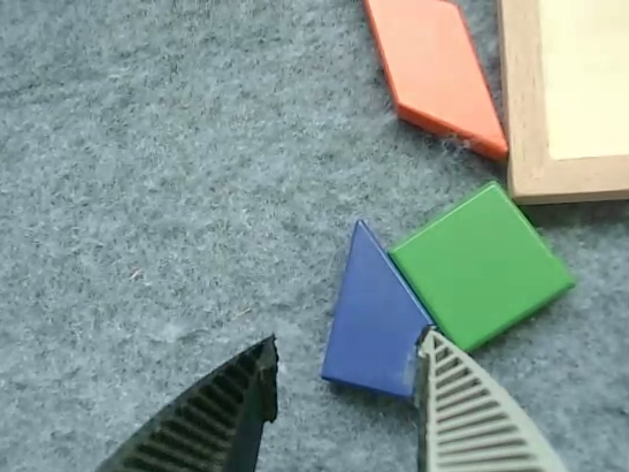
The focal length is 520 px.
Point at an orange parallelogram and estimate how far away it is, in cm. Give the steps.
Pixel: (434, 71)
Endpoints: (392, 93), (480, 64)
Apparent span = √((480 − 392)² + (93 − 64)²) = 93 px
Actual span ≈ 2.6 cm
Depth = focal length × actual span ÷ apparent span = 520 × 2.6 ÷ 93 = 14.5 cm
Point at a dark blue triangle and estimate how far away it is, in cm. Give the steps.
Pixel: (373, 317)
Endpoints: (338, 298), (433, 321)
Apparent span = √((433 − 338)² + (321 − 298)²) = 98 px
Actual span ≈ 2.6 cm
Depth = focal length × actual span ÷ apparent span = 520 × 2.6 ÷ 98 = 13.8 cm
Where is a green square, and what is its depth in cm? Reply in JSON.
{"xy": [478, 267], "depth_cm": 13.7}
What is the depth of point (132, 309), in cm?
17.1
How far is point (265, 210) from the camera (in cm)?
16.6
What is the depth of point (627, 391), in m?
0.133
